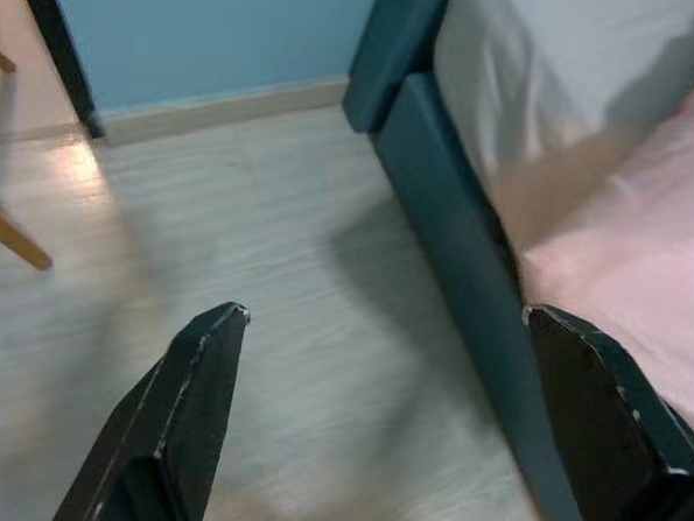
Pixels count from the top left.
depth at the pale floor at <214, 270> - 31.5 inches
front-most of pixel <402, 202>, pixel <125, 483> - Pixel <125, 483>
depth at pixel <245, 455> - 28.1 inches
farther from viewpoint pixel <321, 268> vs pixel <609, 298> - Pixel <321, 268>
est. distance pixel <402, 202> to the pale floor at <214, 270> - 14.9 inches
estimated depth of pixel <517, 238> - 24.5 inches
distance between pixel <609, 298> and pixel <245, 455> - 22.7 inches
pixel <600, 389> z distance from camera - 3.1 inches
